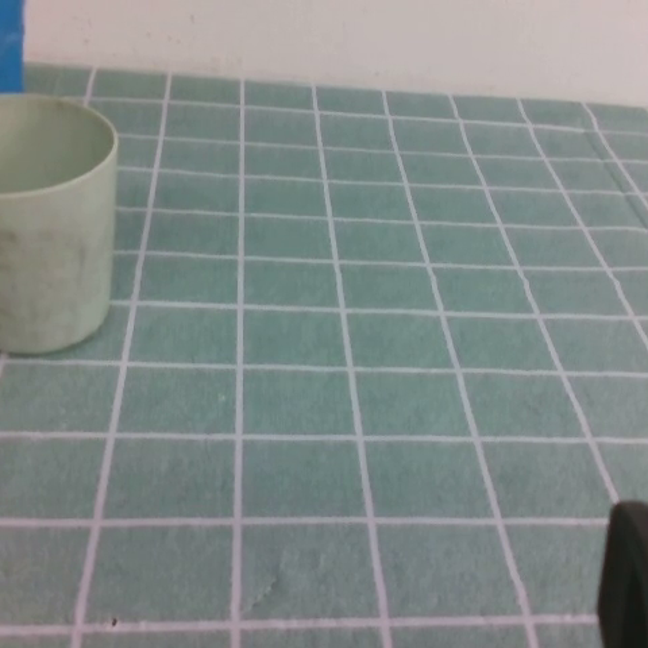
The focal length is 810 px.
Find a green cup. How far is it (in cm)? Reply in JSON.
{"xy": [22, 219], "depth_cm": 29.3}
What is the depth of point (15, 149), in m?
0.35
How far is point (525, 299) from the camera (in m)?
0.43
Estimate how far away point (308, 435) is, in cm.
33.7
